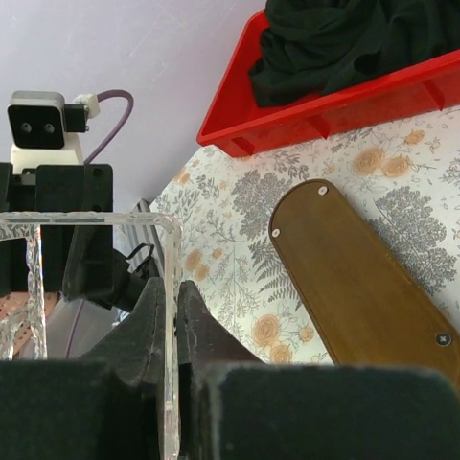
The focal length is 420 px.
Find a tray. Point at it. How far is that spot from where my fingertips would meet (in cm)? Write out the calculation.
Where the fingertips would meet: at (174, 285), depth ~ 14.9 cm
Tray: at (355, 278), depth ~ 40.5 cm
Ahead = object depth - fingertip depth = 40.5 - 14.9 = 25.6 cm
Right of the fingertips ~ 17.6 cm
Down from the fingertips ~ 2.4 cm
Total distance = sqrt(ahead**2 + right**2 + down**2) = sqrt(25.6**2 + 17.6**2 + 2.4**2) = 31.2 cm
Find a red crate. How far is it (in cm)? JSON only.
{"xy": [379, 92], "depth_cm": 43.7}
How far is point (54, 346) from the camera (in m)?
0.945
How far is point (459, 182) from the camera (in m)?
0.398
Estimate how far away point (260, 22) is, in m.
0.749
